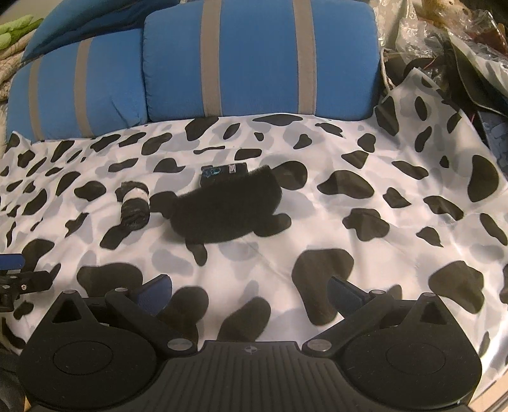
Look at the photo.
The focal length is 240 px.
I need to know whether the block @ 227,212 is too wide for fingers that open to 100 millimeters. Is it?
=> nope
Versus the block @ 227,212, is the sock further right or further left in the image?
=> left
